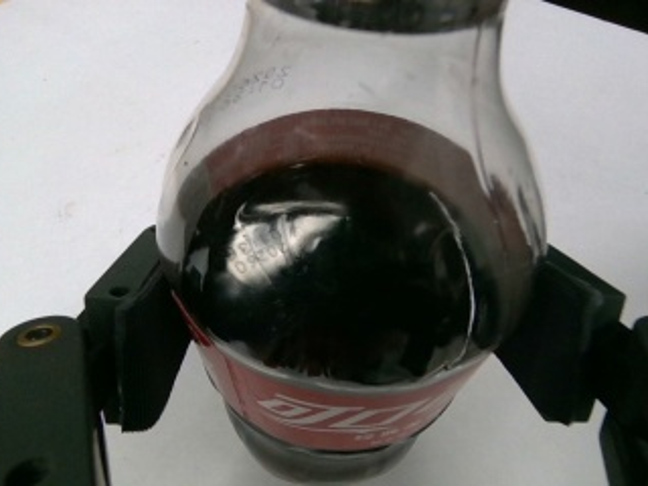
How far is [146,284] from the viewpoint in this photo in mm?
78

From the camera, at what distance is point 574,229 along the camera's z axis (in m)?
0.238

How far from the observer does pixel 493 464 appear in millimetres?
170

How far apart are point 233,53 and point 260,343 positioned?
288 mm

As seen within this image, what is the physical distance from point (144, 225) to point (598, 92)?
307 mm

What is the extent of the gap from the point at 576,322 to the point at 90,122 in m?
0.277

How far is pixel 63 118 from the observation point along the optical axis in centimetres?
26.4

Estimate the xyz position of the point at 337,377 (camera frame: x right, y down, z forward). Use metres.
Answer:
(0.002, 0.021, 0.067)

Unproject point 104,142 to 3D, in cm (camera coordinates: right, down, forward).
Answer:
(-13.1, -6.0, 25.4)

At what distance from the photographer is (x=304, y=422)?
7.9cm

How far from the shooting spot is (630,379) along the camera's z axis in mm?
71

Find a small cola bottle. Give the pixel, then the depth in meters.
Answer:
[349, 282], 0.066 meters

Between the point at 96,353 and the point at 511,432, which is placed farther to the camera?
the point at 511,432

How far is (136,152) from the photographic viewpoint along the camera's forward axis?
250 millimetres

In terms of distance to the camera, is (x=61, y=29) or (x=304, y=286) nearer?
(x=304, y=286)

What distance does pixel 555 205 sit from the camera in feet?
0.810

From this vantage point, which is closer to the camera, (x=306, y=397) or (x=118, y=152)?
(x=306, y=397)

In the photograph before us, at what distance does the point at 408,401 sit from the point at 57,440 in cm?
5.1
